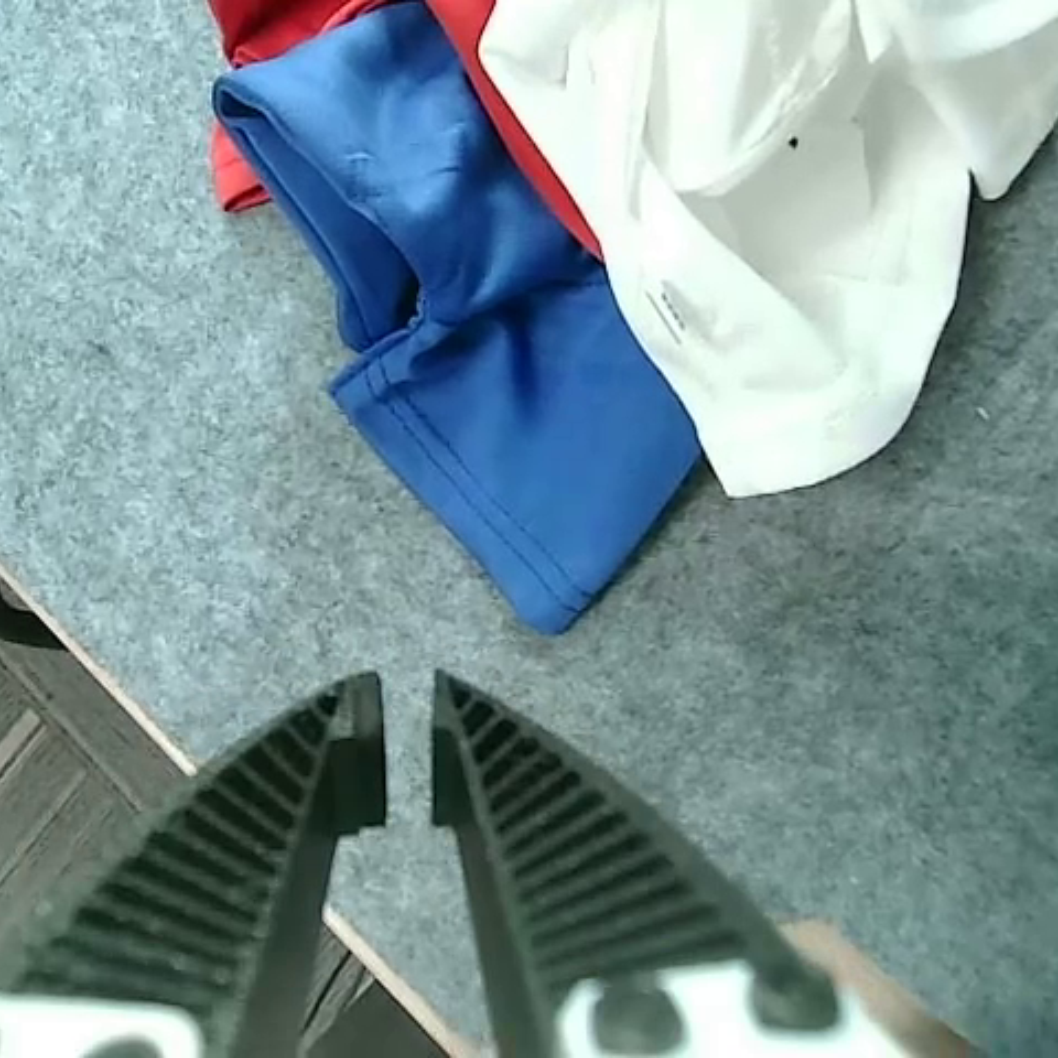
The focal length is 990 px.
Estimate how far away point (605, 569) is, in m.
0.264
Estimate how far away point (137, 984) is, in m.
0.080
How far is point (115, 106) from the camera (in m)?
0.336
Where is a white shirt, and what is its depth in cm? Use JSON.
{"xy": [796, 219], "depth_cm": 23.5}
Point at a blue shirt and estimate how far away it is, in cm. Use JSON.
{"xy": [490, 375], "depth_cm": 28.5}
